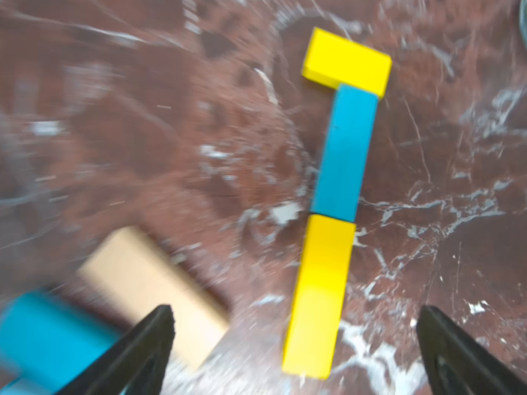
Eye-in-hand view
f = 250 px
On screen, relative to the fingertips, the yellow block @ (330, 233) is higher.
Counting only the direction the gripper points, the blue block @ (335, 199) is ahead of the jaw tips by 0.09 m.
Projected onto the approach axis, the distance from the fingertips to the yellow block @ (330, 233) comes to 0.07 m.
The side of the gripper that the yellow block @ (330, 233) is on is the right.
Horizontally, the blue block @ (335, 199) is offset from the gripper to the right.
